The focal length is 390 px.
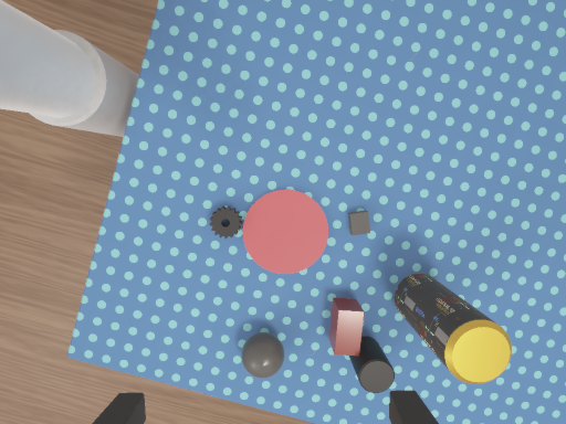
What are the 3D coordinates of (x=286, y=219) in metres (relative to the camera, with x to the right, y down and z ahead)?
(0.004, 0.008, 0.413)

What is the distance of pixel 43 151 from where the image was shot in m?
1.043

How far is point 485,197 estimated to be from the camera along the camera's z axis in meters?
0.421

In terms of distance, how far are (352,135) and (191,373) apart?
0.315 metres

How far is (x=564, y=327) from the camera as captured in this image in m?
0.443

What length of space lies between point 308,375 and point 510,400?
0.776ft

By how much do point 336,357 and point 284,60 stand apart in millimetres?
326

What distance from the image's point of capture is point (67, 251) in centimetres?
107.9

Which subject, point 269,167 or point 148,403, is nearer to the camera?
point 269,167

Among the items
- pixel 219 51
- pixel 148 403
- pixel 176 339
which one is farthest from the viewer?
pixel 148 403

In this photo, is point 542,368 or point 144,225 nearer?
point 144,225

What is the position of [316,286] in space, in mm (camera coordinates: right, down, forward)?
(37, 82, 428)

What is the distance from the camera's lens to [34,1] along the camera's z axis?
99.4 cm

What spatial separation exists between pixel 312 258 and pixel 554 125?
0.960ft

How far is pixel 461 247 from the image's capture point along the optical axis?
427 millimetres

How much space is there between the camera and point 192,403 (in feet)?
3.766

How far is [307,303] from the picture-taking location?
0.430 m

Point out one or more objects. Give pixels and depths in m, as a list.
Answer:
- coaster (285, 231): 0.415 m
- ball (262, 354): 0.391 m
- block (346, 327): 0.396 m
- can (453, 329): 0.303 m
- gear (223, 228): 0.403 m
- cylinder (373, 367): 0.384 m
